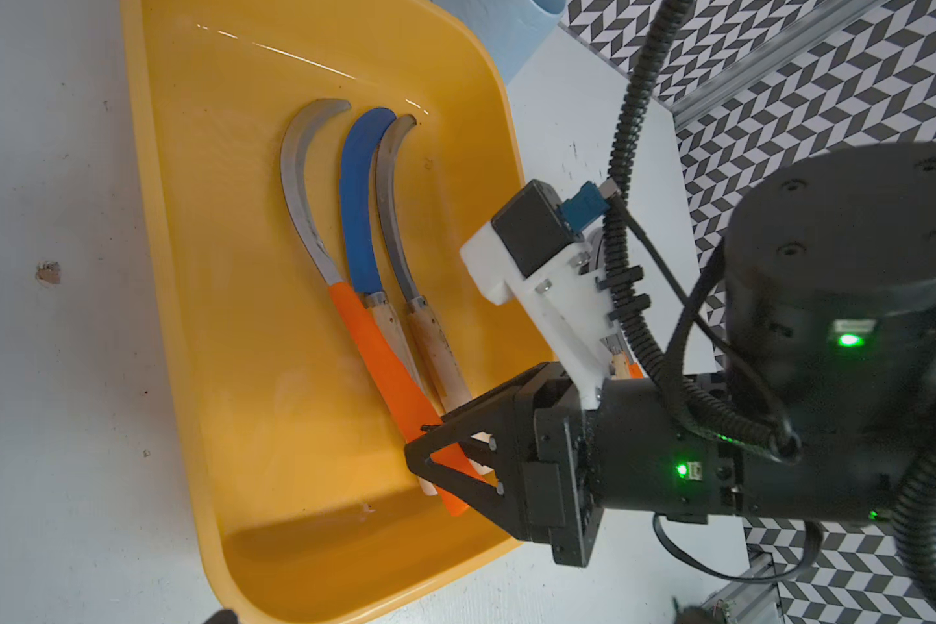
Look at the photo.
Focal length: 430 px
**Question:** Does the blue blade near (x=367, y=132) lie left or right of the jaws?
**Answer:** Left

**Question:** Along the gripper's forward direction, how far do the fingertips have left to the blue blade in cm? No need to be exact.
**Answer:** 30 cm

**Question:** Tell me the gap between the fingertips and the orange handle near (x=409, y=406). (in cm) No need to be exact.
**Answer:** 18 cm

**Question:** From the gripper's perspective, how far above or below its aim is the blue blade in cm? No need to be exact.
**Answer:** Up by 9 cm

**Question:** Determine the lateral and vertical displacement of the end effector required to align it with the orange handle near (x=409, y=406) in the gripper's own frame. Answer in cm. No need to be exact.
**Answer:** Left by 1 cm / down by 6 cm

